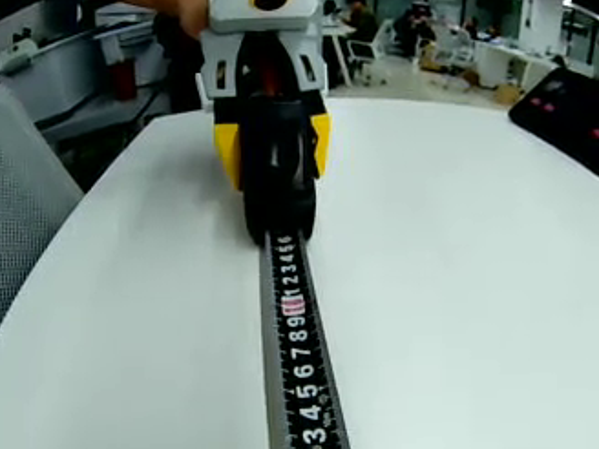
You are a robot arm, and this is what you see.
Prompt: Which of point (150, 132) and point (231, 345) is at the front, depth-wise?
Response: point (231, 345)

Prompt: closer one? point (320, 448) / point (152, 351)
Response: point (320, 448)

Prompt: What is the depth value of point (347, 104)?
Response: roughly 22.4 in

